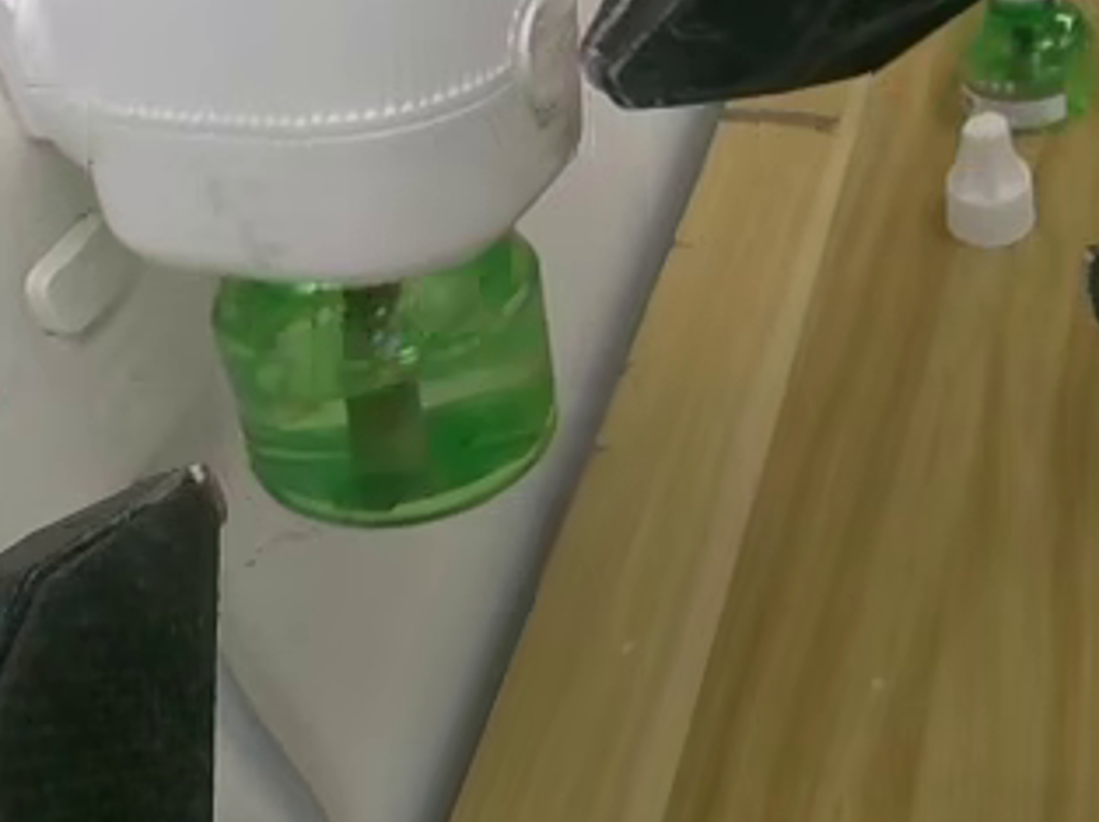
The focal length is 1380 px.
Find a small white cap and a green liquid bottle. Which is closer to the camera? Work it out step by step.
Small white cap: pixel (992, 180), depth ≈ 36.7 cm
Green liquid bottle: pixel (386, 386), depth ≈ 15.6 cm
Depths: 15.6 < 36.7
Answer: green liquid bottle
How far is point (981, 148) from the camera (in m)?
0.370
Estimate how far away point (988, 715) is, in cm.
28.5
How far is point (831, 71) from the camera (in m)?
0.146
